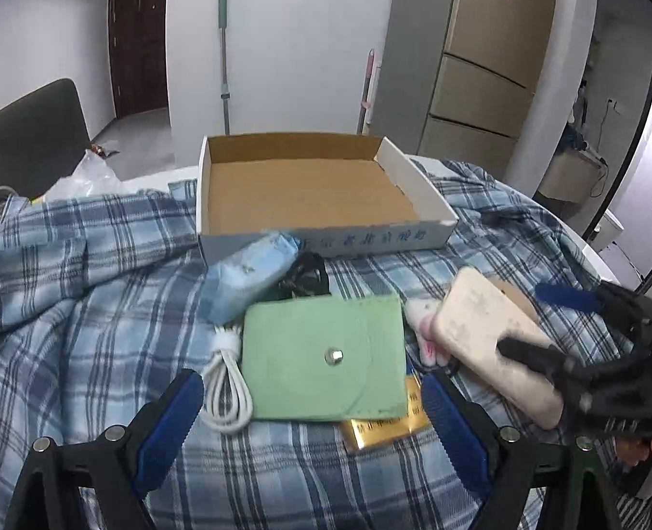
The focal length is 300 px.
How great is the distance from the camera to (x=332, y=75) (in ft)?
3.765

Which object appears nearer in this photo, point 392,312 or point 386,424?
point 386,424

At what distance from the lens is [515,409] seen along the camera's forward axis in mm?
172

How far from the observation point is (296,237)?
0.743ft

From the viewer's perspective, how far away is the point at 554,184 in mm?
1408

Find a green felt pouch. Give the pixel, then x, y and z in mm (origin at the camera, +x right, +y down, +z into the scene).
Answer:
(322, 350), at (-2, 48, 162)

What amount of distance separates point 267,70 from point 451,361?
128.9cm

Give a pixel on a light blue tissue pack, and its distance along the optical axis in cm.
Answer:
(250,278), 17.7 cm

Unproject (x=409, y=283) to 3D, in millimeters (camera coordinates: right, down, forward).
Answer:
(73, 16, 253)

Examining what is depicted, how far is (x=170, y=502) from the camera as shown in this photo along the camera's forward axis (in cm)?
10.1

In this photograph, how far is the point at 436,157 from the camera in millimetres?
1041

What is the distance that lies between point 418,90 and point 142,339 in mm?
1155

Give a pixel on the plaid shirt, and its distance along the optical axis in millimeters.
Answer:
(71, 302), 163 millimeters

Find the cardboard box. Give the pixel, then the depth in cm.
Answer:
(322, 244), 24.1 cm

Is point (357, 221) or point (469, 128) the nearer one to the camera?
point (357, 221)

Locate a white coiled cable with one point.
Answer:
(226, 383)

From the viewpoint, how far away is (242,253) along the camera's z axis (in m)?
0.190

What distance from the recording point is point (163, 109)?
297.6 cm

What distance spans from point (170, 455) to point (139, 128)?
11.408ft

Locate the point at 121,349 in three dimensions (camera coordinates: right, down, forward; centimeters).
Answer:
(-14.3, 5.6, 16.4)

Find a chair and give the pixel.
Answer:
[33, 133]

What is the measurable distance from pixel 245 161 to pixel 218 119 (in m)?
1.008
